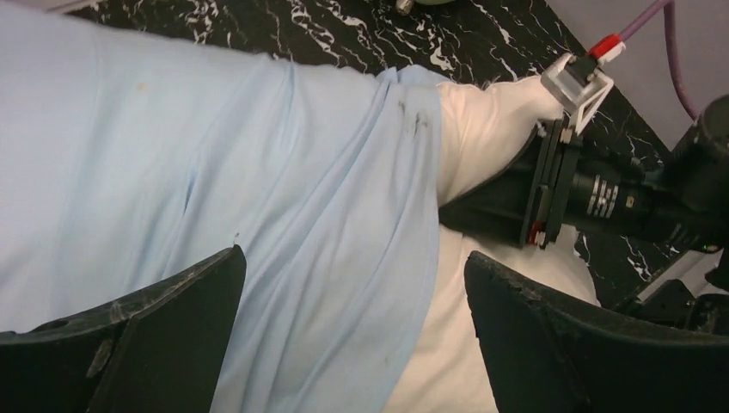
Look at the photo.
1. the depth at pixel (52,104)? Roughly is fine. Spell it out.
two hundred twenty-three millimetres
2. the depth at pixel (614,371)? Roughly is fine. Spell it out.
sixty-two millimetres
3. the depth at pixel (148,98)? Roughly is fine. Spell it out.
two hundred thirty-six millimetres
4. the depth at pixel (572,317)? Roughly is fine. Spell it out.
seventy-nine millimetres
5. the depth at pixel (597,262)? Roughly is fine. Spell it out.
four hundred ninety millimetres
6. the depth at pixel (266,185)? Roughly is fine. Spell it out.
two hundred thirty-six millimetres
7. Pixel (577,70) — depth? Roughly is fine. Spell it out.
two hundred sixty-eight millimetres
